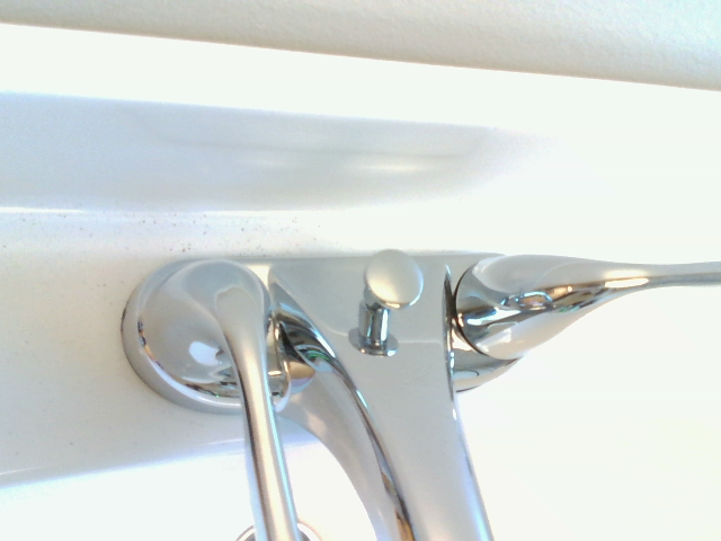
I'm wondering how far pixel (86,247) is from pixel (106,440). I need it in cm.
About 12.3 cm apart.
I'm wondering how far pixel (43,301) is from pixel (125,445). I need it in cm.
About 10.5 cm apart.
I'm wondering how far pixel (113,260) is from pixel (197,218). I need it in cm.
About 6.1 cm apart.
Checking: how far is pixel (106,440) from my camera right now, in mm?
About 426 mm.
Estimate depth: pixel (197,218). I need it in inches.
Around 18.5 in.
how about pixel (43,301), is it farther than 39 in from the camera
no
